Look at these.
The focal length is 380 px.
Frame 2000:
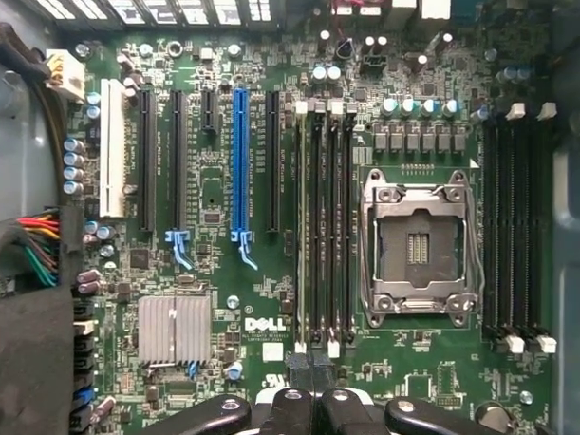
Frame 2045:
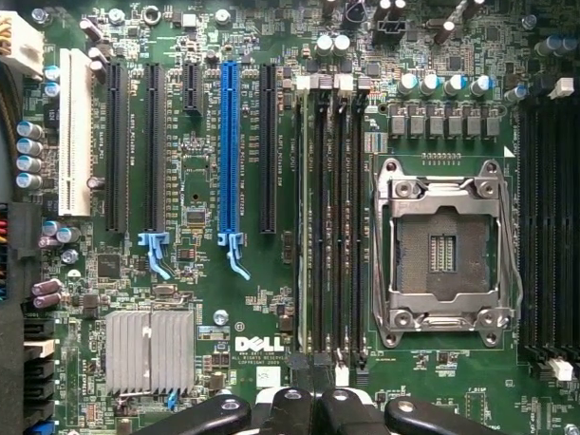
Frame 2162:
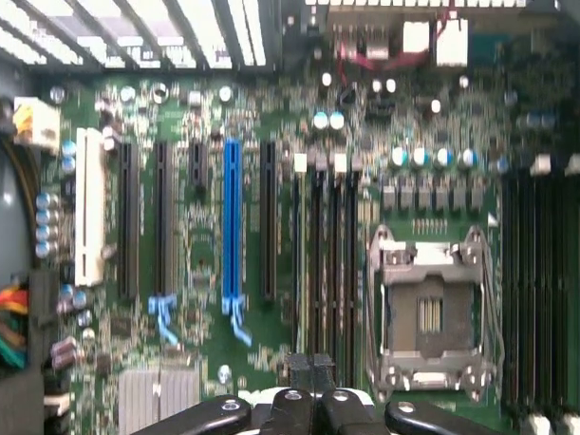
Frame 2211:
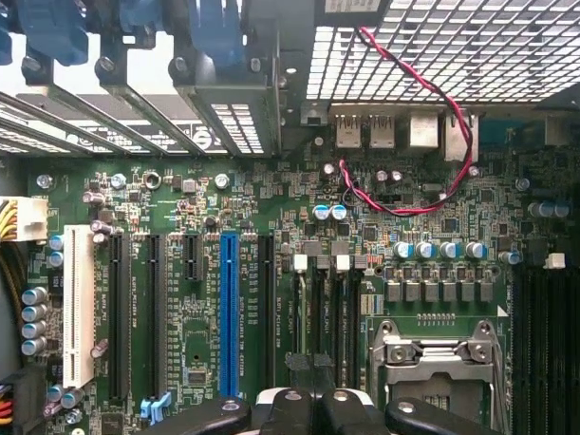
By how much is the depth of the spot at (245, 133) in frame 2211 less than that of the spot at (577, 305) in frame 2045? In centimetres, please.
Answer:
4.8 cm
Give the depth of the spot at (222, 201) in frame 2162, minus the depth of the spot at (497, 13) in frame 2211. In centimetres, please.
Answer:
12.1 cm
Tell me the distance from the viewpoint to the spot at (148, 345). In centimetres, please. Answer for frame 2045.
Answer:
19.6 cm
